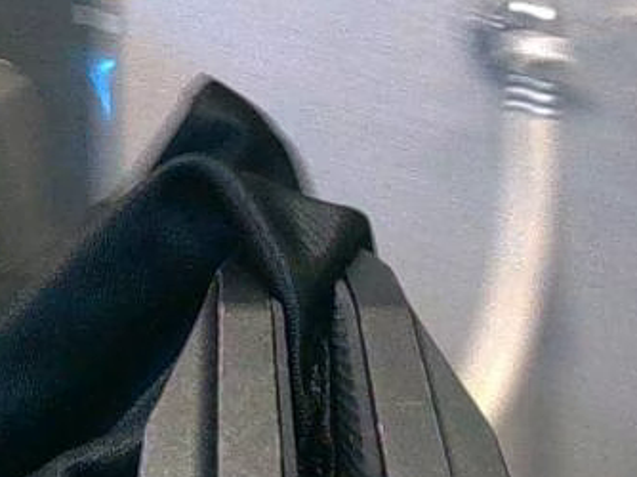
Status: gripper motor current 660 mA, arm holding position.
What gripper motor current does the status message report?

The reported gripper motor current is 660 mA.

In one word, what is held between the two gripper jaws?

Cloth

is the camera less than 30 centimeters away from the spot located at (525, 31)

No.

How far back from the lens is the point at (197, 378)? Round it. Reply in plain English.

Depth: 8 centimeters.

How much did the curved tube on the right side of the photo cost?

I can't tell the tube's price from the photo.

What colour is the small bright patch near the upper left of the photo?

The small bright patch is blue.

